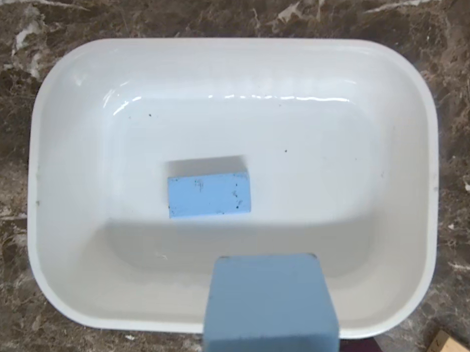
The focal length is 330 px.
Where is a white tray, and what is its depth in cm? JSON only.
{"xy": [415, 103], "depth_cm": 20.1}
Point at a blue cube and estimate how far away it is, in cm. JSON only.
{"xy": [268, 324], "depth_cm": 7.3}
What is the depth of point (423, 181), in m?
0.200
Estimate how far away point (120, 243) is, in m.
0.262
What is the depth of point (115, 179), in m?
0.264
